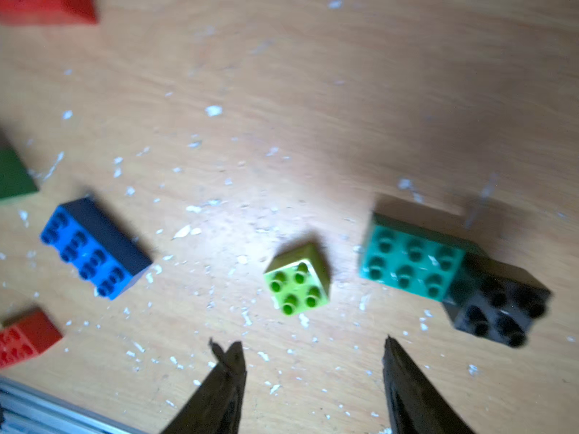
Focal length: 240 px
3D dist the spot at column 258, row 307 to the spot at column 421, row 349 (inches): 4.6
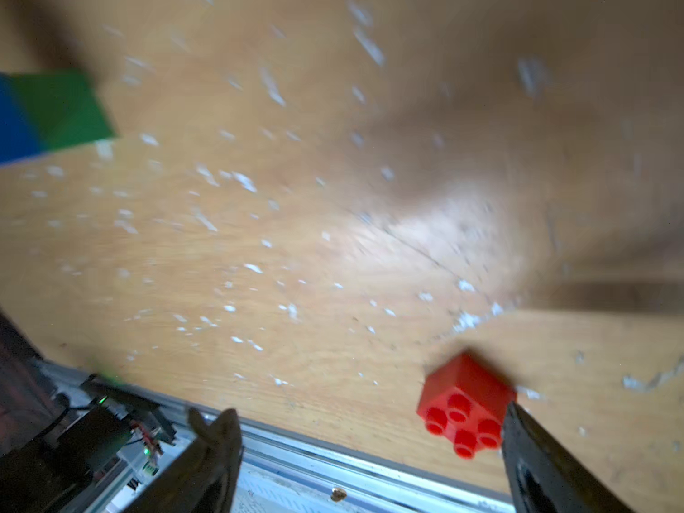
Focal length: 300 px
3D dist the spot at column 609, row 160 to the spot at column 87, row 91 (inches): 8.9
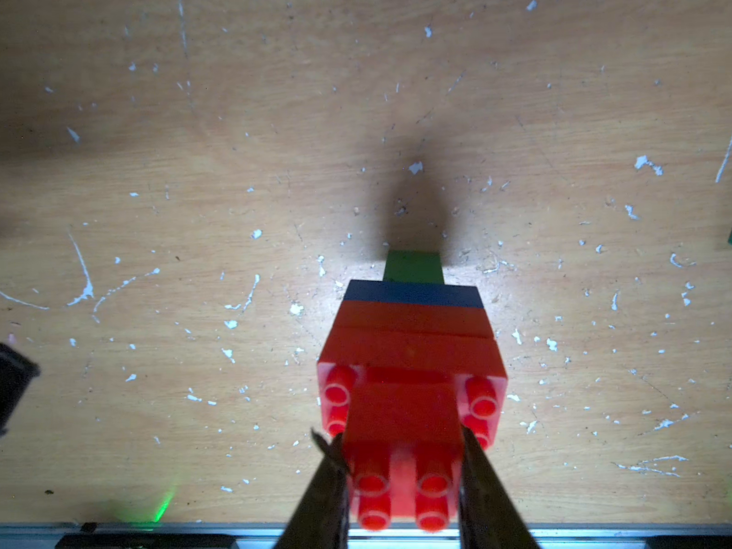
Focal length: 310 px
3D dist the spot at column 341, row 21 to the spot at column 217, row 138 (inches): 3.4
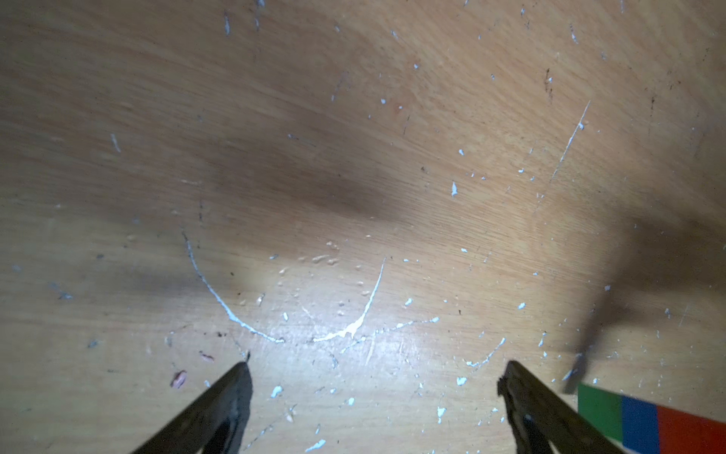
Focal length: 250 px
3D dist the spot at column 450, row 149 to the spot at column 220, row 330 (inches): 6.1
